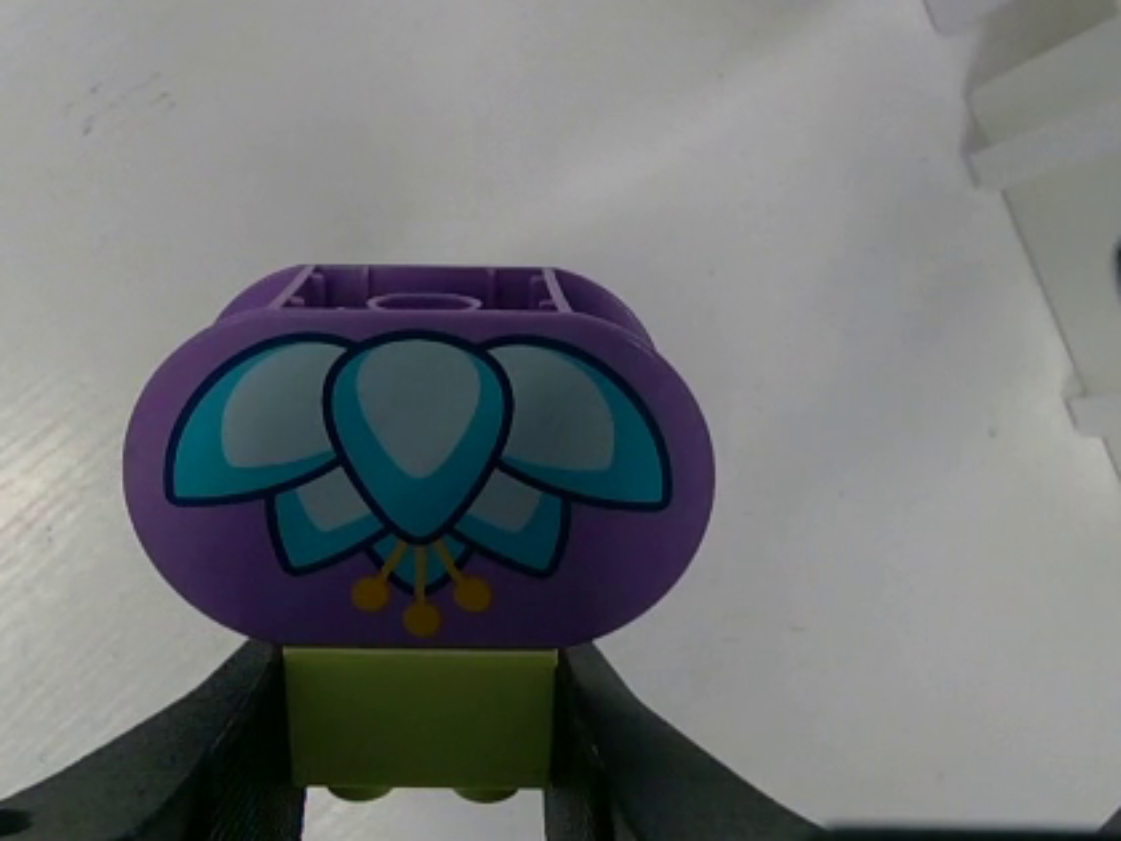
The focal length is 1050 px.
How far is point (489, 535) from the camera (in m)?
0.115
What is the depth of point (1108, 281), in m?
0.320
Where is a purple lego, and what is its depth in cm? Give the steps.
Location: (388, 457)
Opposite edges: (126, 457), (711, 457)
Size in pixels = 711 − 126 = 585 px
Real size ≈ 6.3 cm
Depth = focal length × real size / size in pixels = 1050 × 6.3 / 585 = 11.3 cm
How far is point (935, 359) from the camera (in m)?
0.341
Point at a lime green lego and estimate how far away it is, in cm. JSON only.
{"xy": [383, 719], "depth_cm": 12.4}
